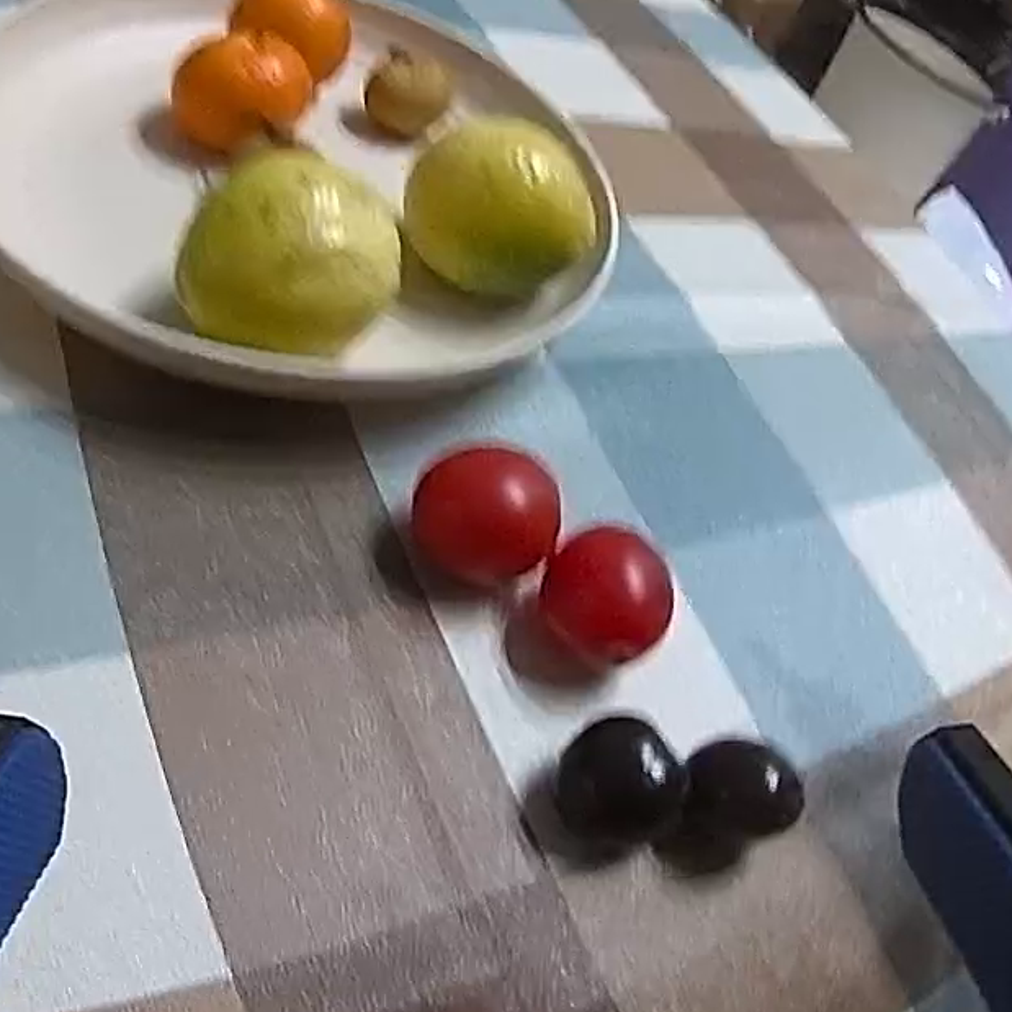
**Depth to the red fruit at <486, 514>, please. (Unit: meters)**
0.20 meters

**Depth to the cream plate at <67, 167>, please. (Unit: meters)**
0.26 meters

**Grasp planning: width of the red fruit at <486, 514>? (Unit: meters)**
0.03 meters

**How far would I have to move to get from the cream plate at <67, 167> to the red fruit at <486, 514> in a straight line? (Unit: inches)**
6 inches

